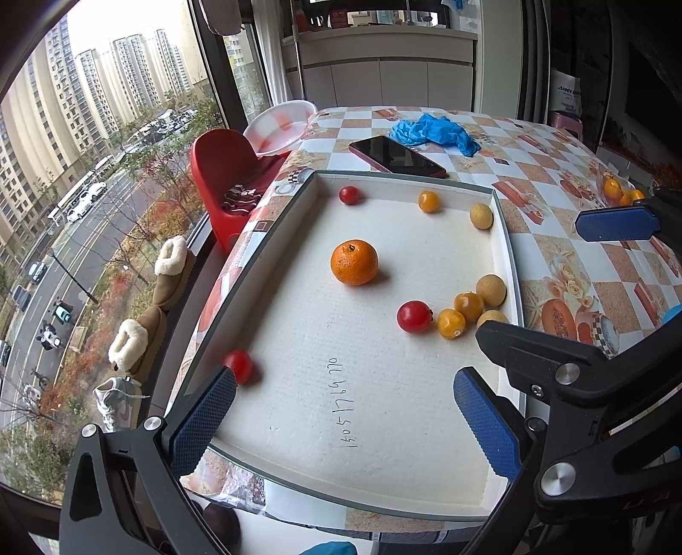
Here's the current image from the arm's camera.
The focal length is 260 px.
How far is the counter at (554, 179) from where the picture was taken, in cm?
30.7 cm
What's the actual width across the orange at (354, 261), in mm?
38 mm
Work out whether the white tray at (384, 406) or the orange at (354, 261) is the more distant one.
the orange
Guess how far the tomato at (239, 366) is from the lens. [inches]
6.6 in
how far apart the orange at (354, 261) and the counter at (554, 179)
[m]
0.401 m
